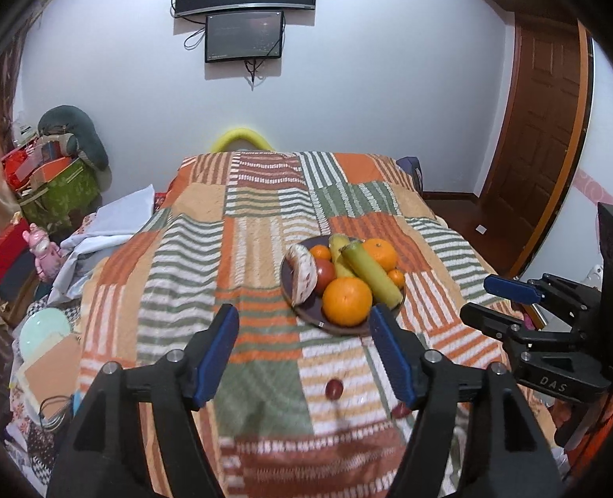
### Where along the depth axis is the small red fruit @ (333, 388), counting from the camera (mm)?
234 mm

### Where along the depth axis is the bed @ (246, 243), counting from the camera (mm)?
420 mm

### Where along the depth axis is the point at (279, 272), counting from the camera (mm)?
353 mm

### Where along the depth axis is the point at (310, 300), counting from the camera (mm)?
335 mm

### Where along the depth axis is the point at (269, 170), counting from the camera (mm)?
610 mm

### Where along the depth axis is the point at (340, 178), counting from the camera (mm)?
610 mm

